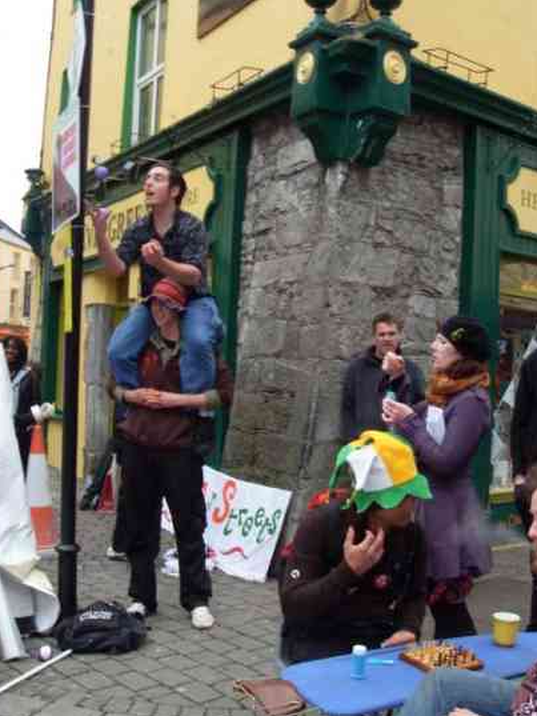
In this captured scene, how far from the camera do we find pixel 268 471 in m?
6.44

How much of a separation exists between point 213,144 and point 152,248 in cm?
386

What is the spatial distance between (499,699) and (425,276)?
181 inches

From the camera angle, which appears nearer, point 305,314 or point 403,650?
point 403,650

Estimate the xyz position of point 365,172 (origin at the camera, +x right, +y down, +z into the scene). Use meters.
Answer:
(0.73, -1.39, 6.22)

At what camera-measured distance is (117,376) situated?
4.57 metres

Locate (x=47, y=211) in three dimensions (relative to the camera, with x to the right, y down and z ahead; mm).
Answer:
(-3325, -2204, 12510)

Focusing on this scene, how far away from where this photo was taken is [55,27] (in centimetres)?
1270

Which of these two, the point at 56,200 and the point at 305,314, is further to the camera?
the point at 305,314

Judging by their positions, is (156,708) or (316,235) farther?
(316,235)

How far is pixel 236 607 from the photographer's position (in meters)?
5.10

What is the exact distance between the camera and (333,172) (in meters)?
6.16

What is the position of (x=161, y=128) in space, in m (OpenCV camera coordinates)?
(-1.16, -2.49, 9.05)

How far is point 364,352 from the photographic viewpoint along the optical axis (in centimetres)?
562

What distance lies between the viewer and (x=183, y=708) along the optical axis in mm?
3575

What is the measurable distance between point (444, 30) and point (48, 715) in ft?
19.2

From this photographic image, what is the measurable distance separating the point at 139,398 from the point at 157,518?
703 mm

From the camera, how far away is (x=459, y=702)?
2.30m

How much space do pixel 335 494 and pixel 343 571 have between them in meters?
0.33

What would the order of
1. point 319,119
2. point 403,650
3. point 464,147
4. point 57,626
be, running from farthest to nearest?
point 464,147, point 319,119, point 57,626, point 403,650

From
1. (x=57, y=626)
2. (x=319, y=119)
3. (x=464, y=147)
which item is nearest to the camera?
(x=57, y=626)

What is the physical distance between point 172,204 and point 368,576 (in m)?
2.45

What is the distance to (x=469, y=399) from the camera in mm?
3640
